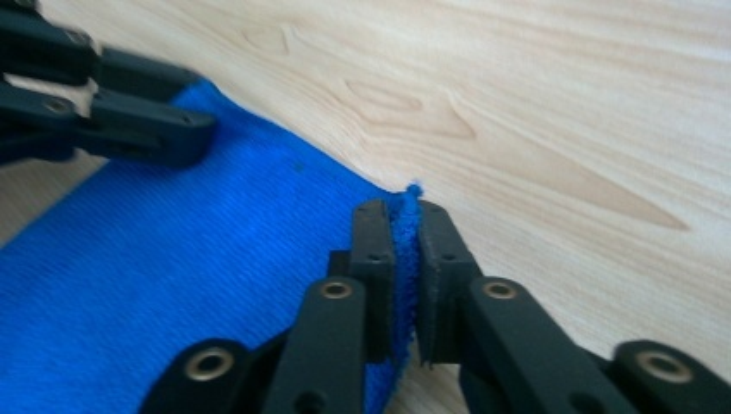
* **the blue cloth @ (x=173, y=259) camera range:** 11.7 cm
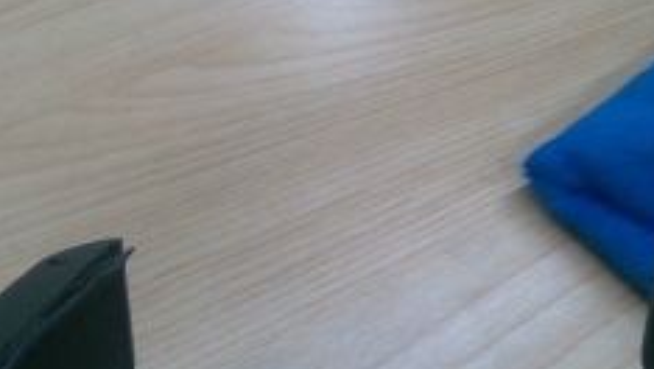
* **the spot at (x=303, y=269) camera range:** 14.3 cm
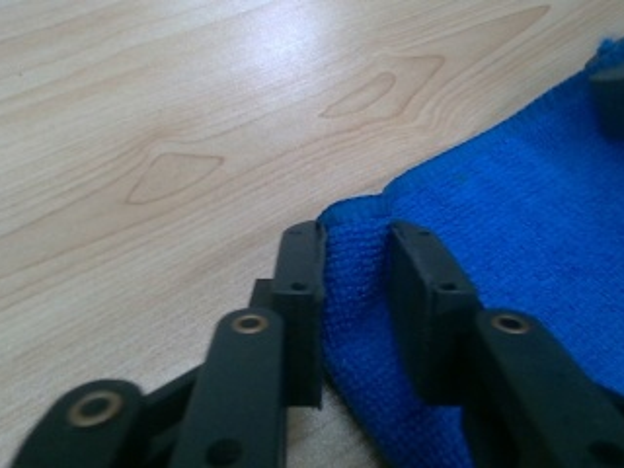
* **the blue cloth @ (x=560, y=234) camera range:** 11.1 cm
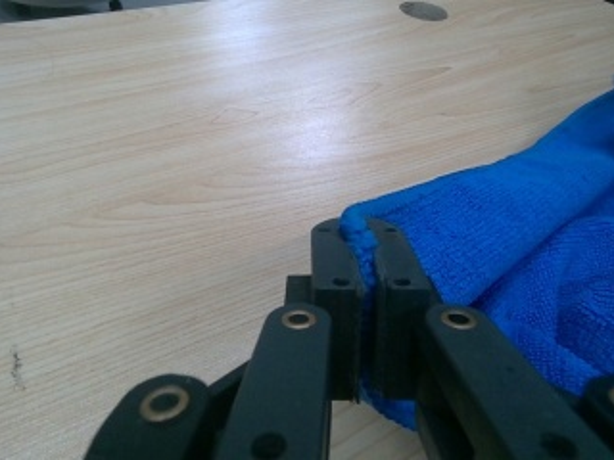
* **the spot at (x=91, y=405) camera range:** 14.3 cm
